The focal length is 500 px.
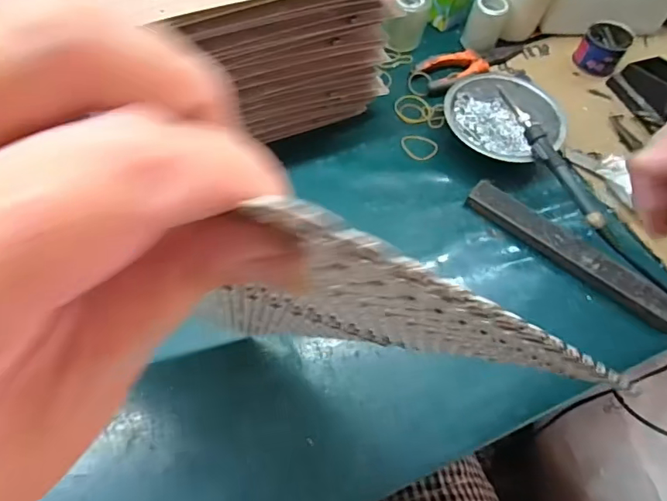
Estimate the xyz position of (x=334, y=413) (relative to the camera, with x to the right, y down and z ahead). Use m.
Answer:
(-0.001, 0.129, 0.421)

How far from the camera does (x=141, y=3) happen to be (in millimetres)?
338

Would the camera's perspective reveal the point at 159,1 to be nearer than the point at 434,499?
Yes

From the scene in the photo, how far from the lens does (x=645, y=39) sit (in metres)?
0.66

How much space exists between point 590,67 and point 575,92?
0.04 meters

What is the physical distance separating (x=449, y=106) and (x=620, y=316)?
0.26 meters

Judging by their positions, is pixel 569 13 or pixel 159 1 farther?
pixel 569 13

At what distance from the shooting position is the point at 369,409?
423mm

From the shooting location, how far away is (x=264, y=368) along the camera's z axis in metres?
0.43

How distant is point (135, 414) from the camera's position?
40.3 cm

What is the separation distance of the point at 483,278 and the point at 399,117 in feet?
0.68

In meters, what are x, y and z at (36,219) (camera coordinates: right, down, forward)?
(-0.037, -0.004, 0.060)

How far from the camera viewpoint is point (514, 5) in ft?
1.95

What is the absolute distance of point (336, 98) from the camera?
20.55 inches

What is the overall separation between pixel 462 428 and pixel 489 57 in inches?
17.25

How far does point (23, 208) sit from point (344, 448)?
0.39 metres

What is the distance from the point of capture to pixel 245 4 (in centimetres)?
36.3

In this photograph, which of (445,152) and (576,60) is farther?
(576,60)

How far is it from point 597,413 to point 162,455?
0.50 metres

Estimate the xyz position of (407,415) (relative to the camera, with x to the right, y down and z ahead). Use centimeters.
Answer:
(5.8, 12.9, 41.9)

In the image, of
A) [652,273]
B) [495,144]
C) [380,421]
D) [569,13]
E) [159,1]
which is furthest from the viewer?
[569,13]

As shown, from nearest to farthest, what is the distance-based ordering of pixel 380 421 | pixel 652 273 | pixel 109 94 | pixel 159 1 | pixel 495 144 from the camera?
pixel 109 94
pixel 159 1
pixel 380 421
pixel 652 273
pixel 495 144

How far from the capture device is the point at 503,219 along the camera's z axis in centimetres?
51.7
